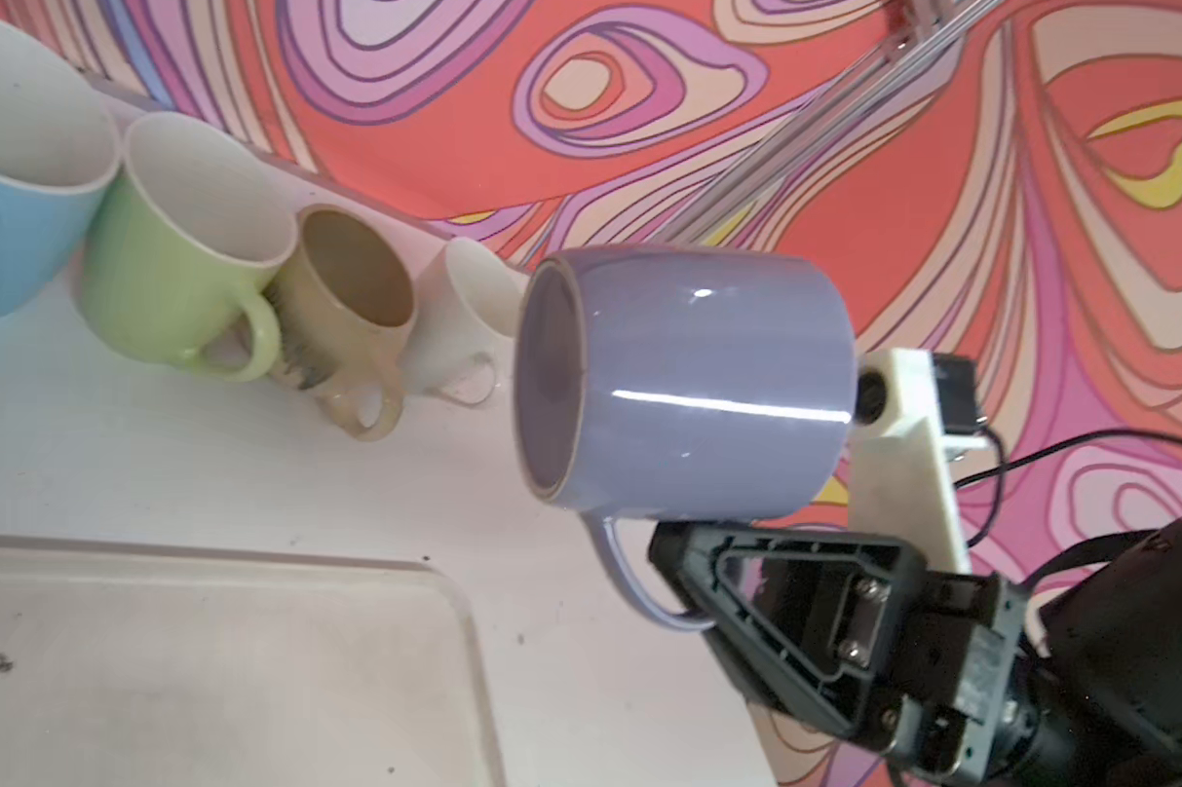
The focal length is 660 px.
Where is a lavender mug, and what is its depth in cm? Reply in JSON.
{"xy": [700, 393], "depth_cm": 18.3}
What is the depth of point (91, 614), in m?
0.293
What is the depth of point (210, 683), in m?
0.317
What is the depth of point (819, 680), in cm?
22.1
